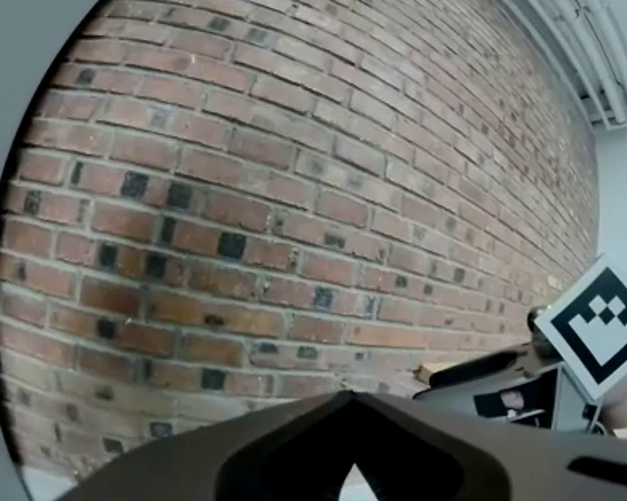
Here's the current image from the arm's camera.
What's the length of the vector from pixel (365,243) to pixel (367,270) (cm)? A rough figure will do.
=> Measured in 3D, the distance from pixel (365,243) to pixel (367,270) is 6 centimetres.
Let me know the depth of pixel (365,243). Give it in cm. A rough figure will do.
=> The distance from the camera to pixel (365,243) is 48 centimetres.
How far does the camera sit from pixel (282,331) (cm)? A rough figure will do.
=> The camera's distance to pixel (282,331) comes out to 42 centimetres.
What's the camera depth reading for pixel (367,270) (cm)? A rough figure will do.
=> The range from the camera to pixel (367,270) is 48 centimetres.
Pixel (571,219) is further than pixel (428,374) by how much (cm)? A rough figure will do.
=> Seen from the camera, pixel (571,219) lies further off than pixel (428,374) by about 38 centimetres.
